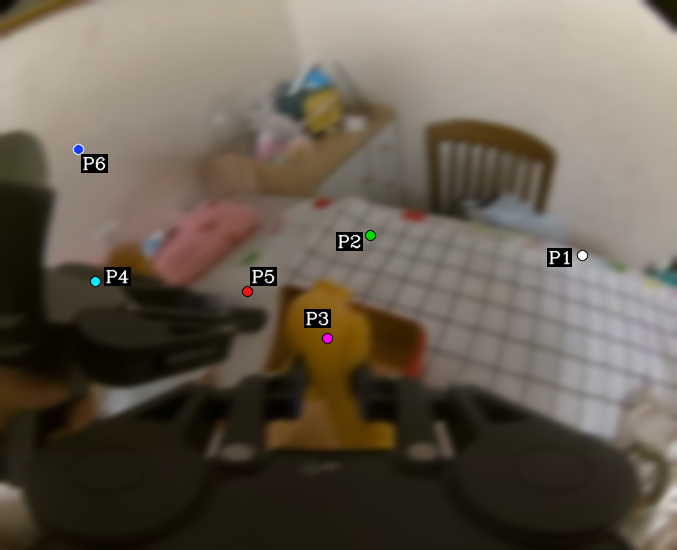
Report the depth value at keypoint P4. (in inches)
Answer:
5.8 in
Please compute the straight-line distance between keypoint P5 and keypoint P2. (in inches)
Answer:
8.6 in
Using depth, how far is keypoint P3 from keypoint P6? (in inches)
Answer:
27.4 in
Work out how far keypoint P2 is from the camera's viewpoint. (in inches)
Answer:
20.2 in
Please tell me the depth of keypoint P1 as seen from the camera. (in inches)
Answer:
15.6 in
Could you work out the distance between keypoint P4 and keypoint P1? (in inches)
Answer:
24.0 in
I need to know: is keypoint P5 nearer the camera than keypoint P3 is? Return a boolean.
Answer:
false
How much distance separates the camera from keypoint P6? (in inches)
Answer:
17.9 in
